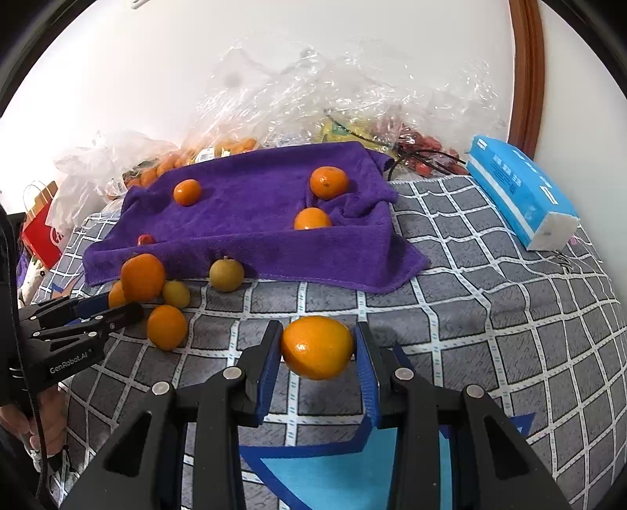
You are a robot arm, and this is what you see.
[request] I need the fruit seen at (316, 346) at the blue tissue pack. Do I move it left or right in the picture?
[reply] right
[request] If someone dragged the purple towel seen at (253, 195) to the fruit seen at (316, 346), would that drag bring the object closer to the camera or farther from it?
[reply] closer
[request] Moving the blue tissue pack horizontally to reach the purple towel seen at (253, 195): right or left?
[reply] left
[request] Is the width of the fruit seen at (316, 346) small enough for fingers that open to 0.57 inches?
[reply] No.
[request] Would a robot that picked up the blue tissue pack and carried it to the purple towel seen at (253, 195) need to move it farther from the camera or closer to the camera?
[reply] farther
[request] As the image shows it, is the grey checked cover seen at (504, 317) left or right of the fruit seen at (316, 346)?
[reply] right
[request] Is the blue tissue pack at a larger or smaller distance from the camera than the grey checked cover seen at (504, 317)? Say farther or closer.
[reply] farther
